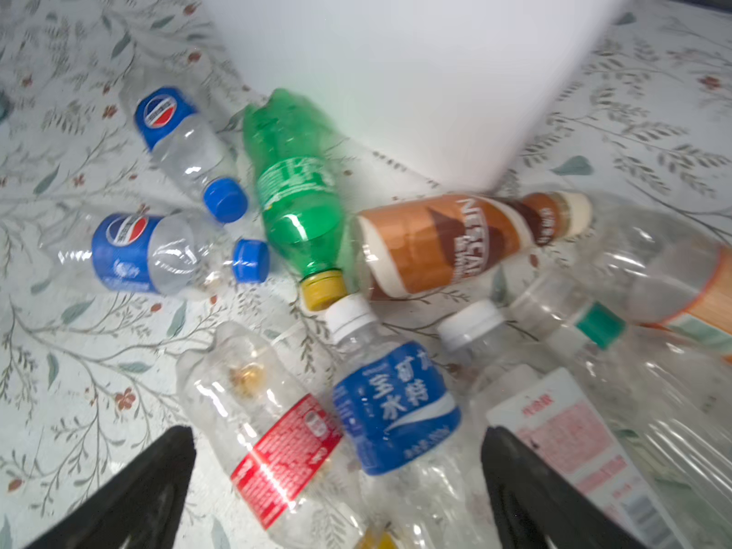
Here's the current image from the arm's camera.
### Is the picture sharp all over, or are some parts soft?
Soft and blurry, especially on the right

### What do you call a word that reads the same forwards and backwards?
A word that reads the same both ways is called a palindrome.

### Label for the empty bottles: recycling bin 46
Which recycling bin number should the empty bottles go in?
The empty bottles should go in recycling bin 46.

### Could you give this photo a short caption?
An assortment of plastic drink bottles lies scattered on a floral-patterned surface.

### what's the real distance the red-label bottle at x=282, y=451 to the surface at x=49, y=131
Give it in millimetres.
396 mm or so.

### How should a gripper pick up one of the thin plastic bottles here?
Grip gently around the middle, without crushing it

